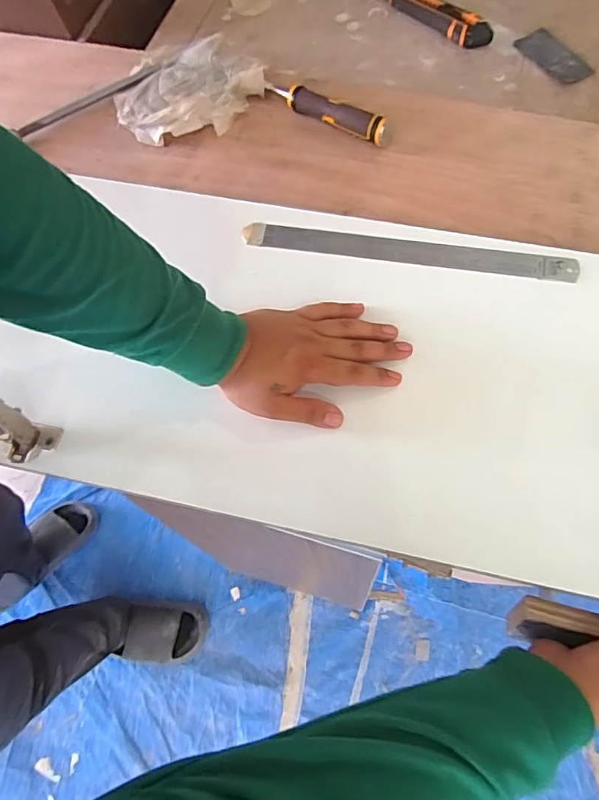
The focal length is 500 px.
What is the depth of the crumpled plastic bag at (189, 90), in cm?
60.8
